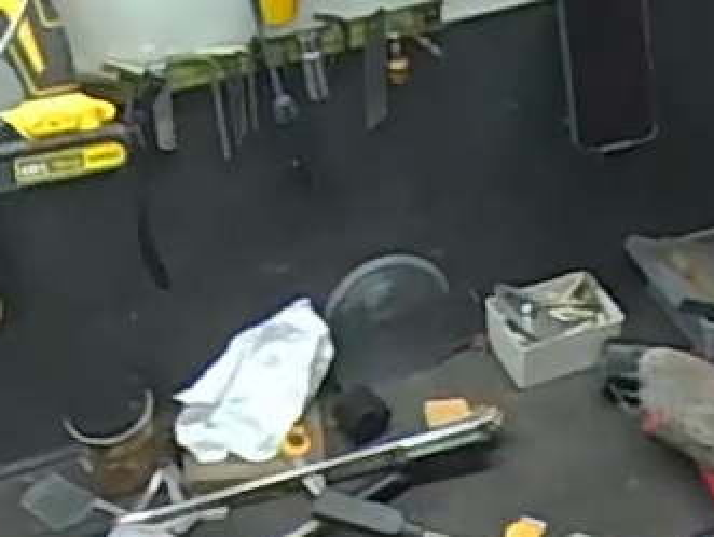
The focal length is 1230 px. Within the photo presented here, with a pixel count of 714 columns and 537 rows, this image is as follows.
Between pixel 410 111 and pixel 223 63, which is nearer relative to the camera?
pixel 223 63

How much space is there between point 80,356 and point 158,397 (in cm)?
8.2

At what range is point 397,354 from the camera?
1.129 metres

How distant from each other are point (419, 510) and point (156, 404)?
24.2cm

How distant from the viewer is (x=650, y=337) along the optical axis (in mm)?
1061

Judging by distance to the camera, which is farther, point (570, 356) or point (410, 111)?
point (570, 356)

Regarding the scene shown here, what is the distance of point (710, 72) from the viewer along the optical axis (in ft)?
3.481

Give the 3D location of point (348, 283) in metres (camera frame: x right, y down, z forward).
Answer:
(-0.008, 0.013, 1.067)

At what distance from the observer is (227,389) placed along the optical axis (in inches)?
41.53

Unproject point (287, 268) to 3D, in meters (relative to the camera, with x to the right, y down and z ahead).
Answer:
(-0.059, 0.000, 1.038)

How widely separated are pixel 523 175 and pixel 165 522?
41.7 centimetres

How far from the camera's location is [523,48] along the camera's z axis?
0.992 metres

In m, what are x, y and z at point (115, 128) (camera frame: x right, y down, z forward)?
(-0.153, -0.089, 0.772)

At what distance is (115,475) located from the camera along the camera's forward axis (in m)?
1.023

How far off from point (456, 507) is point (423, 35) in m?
0.367

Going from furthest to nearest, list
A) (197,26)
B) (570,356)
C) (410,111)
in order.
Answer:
(570,356) → (410,111) → (197,26)

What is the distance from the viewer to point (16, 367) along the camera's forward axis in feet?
3.182

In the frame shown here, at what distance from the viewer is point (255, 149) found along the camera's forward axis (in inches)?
37.75

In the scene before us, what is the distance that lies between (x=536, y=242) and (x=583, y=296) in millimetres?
65

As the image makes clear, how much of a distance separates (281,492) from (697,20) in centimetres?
51.9

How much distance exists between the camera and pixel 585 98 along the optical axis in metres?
1.041

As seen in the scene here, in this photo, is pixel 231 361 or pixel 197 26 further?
pixel 231 361

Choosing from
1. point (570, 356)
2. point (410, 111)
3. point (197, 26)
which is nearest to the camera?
point (197, 26)
